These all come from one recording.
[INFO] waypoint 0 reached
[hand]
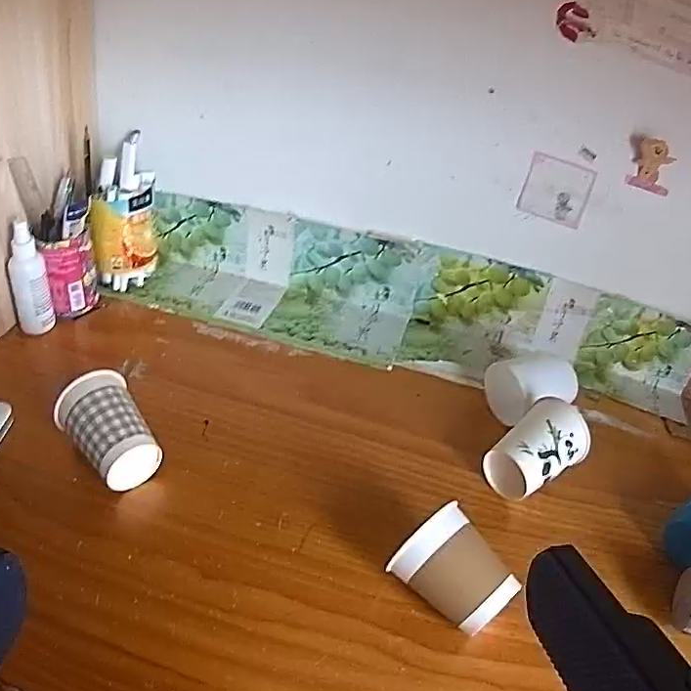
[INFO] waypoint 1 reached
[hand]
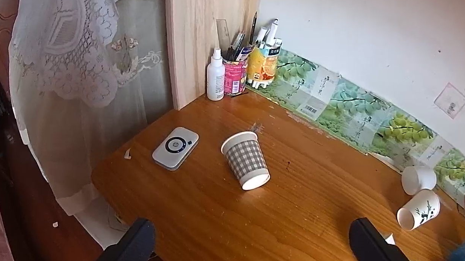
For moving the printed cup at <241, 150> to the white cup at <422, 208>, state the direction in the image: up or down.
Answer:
Down.
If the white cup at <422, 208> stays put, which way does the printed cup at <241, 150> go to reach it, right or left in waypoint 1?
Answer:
Right.
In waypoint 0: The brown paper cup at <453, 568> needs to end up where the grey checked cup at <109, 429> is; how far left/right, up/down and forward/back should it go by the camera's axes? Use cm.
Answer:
Left: 25.5 cm, up: 9.0 cm, forward: 8.4 cm.
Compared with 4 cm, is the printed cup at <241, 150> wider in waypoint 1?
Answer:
Yep.
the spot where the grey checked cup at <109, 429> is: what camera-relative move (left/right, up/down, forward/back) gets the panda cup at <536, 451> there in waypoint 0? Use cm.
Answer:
Left: 35.6 cm, up: 2.1 cm, back: 0.6 cm.
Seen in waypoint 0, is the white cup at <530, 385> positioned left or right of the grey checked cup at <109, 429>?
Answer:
Right.
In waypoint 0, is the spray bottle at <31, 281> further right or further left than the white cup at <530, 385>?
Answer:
Left.
